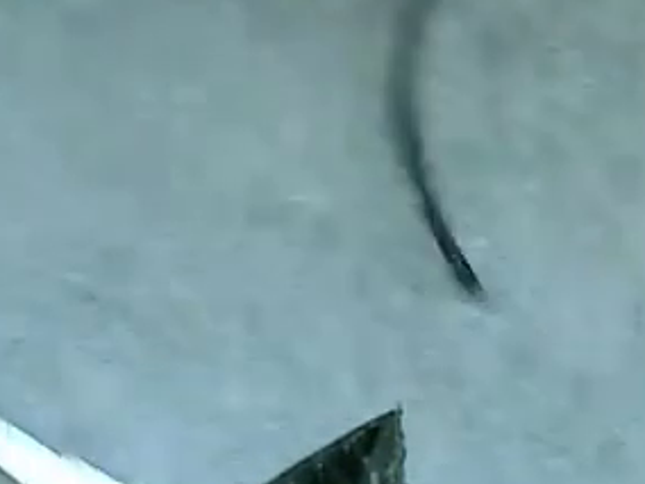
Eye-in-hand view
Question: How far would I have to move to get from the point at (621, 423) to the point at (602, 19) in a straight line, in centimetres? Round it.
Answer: 9 cm

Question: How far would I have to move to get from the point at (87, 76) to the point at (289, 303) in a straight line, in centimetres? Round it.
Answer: 7 cm

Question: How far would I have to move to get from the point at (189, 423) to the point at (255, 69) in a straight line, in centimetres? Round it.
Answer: 8 cm

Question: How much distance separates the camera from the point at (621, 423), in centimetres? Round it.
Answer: 24 cm

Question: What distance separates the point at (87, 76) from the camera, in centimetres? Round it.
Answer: 24 cm

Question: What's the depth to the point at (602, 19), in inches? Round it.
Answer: 9 in

